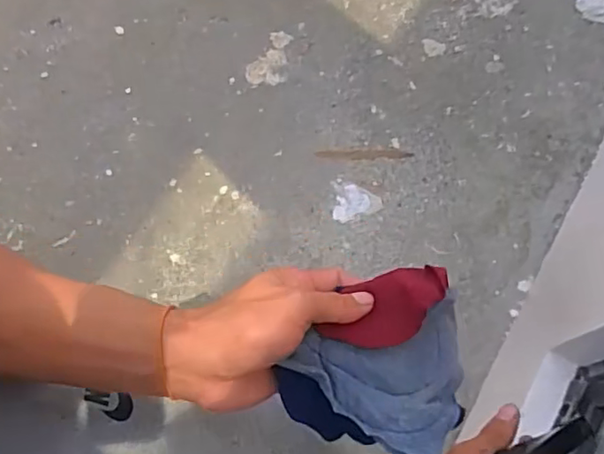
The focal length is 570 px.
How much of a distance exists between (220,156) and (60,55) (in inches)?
13.20

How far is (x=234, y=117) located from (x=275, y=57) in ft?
0.43

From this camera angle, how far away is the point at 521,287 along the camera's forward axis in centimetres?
81.6

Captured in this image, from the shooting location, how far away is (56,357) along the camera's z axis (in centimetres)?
32.1

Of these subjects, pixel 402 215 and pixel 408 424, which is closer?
pixel 408 424

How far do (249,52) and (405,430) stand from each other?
29.13 inches

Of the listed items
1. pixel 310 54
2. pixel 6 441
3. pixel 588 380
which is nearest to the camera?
pixel 6 441

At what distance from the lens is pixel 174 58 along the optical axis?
36.69 inches

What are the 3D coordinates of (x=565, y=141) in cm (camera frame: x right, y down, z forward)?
(39.6, -12.9, 91.3)

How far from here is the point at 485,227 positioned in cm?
84.8

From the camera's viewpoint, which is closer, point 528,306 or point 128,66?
point 528,306

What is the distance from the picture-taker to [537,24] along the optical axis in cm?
99.5

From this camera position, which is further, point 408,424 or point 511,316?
point 511,316

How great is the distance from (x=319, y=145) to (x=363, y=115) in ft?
0.30

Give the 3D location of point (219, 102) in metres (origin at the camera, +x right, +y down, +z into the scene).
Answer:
(-0.133, -0.199, 0.907)

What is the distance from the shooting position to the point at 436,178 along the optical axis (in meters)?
0.88

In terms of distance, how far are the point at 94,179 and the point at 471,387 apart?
23.66 inches

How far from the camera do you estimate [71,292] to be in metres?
0.33

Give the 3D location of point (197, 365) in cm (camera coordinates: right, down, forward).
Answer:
(-5.9, 7.7, 31.5)

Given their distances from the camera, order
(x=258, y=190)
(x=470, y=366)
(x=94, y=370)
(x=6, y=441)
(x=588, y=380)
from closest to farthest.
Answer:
(x=94, y=370) < (x=6, y=441) < (x=588, y=380) < (x=470, y=366) < (x=258, y=190)

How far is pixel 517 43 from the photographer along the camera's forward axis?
0.98m

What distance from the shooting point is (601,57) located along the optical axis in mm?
981

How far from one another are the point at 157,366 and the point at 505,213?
2.181 feet
